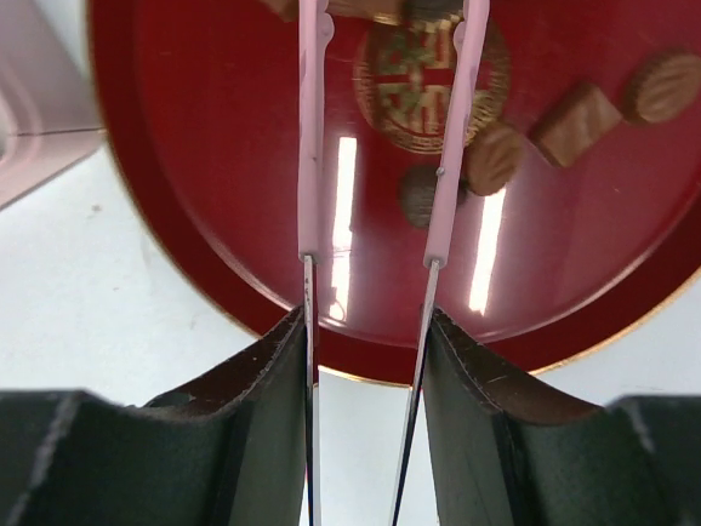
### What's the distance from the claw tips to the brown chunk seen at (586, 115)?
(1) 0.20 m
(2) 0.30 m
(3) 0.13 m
3

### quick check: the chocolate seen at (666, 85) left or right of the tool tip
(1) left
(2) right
2

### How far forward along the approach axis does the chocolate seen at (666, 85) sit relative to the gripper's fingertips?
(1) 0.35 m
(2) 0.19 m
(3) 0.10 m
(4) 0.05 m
3

